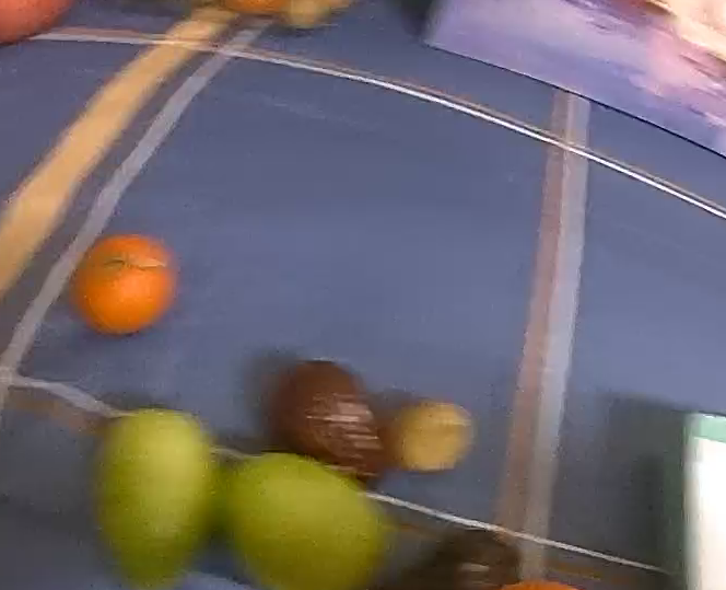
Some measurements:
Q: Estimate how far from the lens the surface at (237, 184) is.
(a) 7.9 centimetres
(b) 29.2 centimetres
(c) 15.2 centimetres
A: (b)
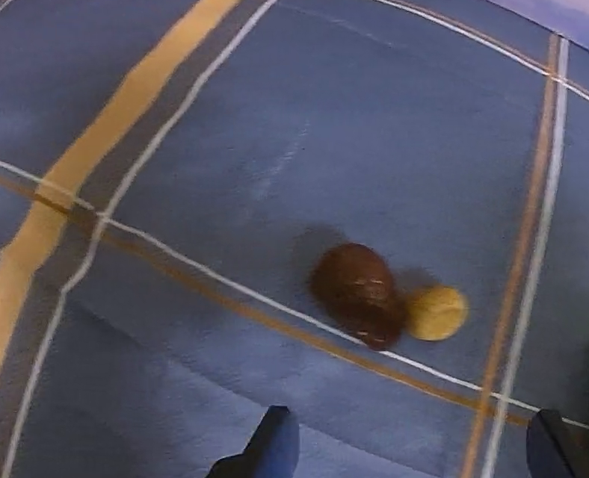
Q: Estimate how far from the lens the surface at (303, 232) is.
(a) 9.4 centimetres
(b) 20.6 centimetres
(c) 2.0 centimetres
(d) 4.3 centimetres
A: (b)
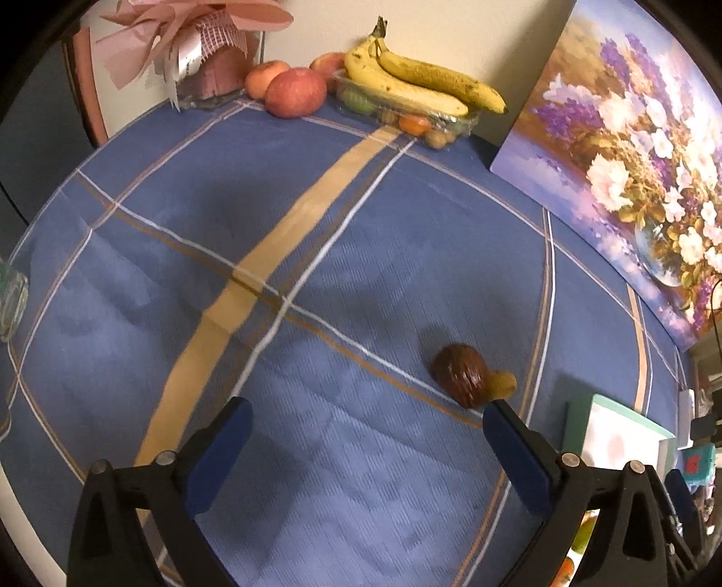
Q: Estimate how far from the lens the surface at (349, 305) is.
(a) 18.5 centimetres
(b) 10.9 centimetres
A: (a)
